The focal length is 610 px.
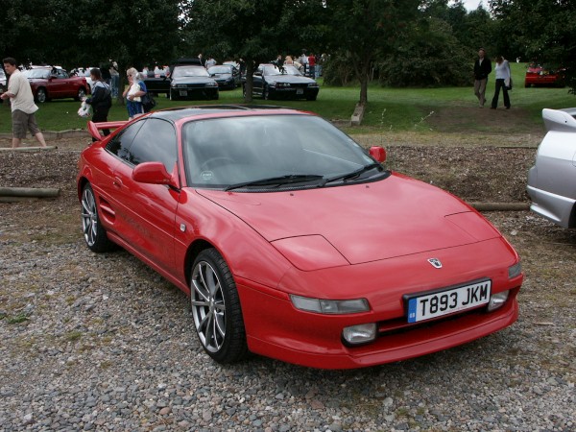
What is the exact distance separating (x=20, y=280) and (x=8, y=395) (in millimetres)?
1957

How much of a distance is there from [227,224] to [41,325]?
171cm

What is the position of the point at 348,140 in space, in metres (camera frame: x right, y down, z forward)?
(0.49, -0.60, 4.89)

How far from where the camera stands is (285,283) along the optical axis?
314cm

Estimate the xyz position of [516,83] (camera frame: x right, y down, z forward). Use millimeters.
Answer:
(11253, -6562, 30141)

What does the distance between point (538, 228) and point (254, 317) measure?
4.27m

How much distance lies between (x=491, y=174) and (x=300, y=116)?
417 cm

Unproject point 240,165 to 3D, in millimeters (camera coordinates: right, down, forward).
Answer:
(-329, -349, 4230)

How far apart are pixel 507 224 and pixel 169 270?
398 cm

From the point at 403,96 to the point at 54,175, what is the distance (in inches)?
742

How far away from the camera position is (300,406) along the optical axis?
3.20 metres

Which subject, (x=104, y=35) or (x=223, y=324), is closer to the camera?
(x=223, y=324)

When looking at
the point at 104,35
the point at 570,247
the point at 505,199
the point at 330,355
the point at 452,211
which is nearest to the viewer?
the point at 330,355

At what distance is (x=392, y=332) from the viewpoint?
3199mm

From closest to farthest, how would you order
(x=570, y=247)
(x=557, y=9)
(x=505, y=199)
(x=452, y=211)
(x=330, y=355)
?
(x=330, y=355), (x=452, y=211), (x=570, y=247), (x=505, y=199), (x=557, y=9)

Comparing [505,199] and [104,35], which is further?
[104,35]

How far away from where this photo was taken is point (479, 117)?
1794 cm

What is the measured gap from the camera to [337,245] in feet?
11.0

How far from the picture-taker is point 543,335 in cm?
395

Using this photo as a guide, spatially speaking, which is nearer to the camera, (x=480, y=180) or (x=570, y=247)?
(x=570, y=247)

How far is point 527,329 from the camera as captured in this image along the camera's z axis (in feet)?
13.2

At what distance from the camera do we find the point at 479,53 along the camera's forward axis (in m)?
19.1

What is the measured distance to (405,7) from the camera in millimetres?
19094
